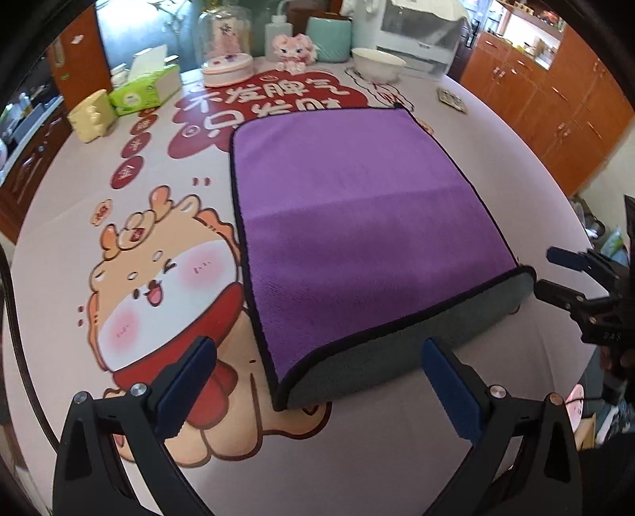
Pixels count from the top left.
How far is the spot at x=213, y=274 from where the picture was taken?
~19.1 cm
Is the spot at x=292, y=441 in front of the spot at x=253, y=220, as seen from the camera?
yes
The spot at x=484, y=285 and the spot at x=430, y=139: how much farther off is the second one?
~11.3 cm
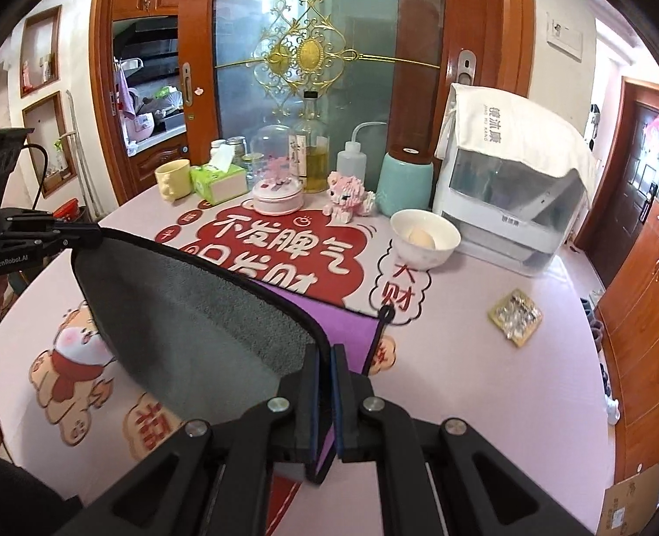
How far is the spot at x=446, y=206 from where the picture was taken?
~40.9 cm
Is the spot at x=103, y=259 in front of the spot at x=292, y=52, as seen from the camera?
yes
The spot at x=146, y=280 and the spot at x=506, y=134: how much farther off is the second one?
~11.5 cm
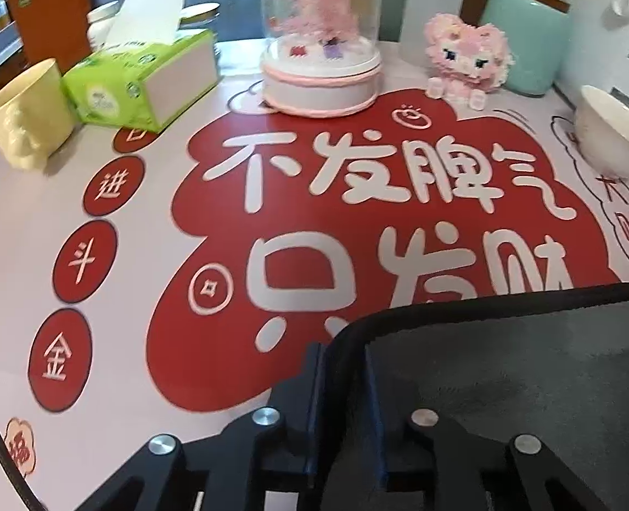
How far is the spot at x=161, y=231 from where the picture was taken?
~20.0 cm
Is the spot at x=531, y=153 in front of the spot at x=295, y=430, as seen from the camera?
no
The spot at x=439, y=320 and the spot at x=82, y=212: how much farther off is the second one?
~5.5 cm
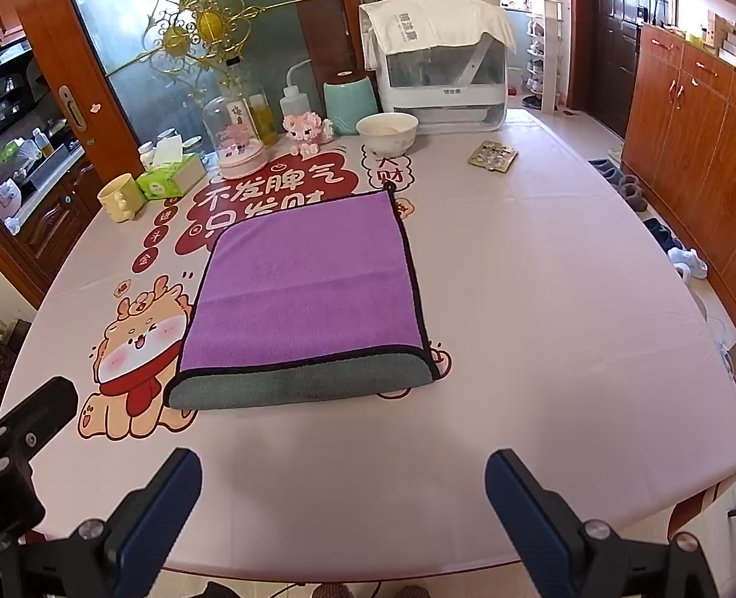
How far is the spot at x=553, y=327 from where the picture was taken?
~37.8 cm
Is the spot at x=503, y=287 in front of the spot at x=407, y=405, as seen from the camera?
no
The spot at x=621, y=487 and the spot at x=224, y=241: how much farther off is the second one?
~29.6 cm
